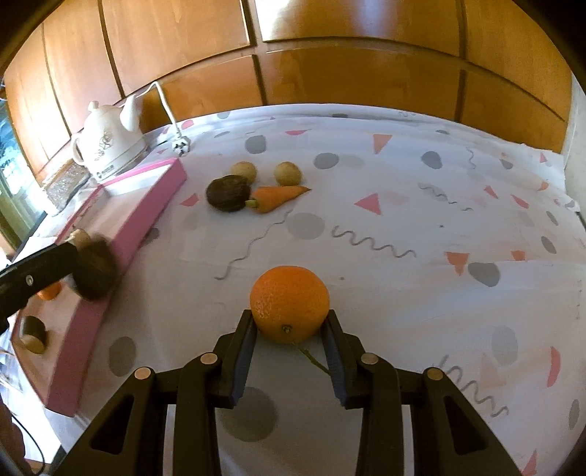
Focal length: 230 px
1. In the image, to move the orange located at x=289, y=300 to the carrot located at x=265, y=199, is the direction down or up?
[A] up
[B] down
A
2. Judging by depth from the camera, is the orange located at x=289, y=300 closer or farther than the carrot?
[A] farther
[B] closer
B
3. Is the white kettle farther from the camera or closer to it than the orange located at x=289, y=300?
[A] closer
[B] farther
B
